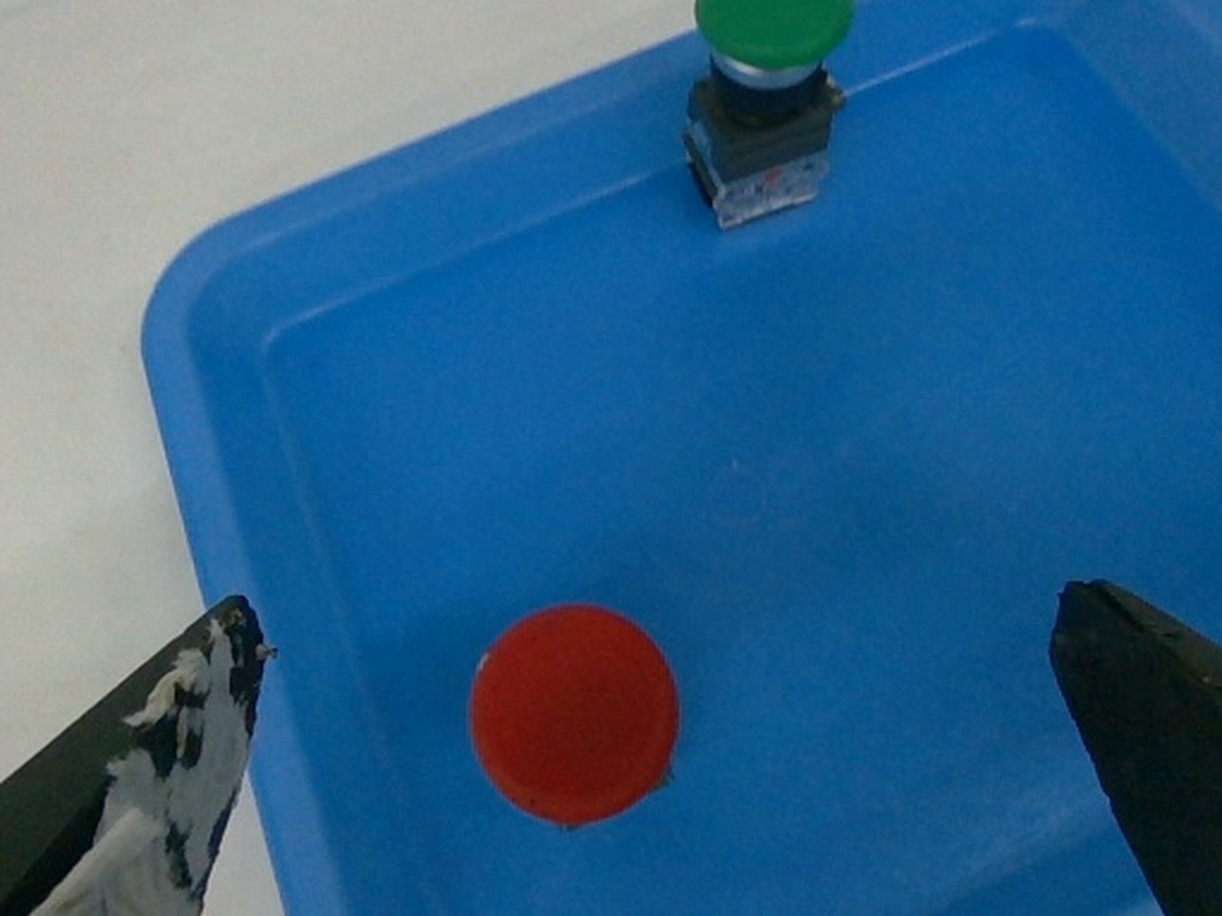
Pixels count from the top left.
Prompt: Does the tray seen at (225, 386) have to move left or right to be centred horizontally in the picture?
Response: Right.

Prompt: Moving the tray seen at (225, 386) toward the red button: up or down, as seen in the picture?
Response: Down.

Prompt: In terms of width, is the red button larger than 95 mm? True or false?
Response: False.

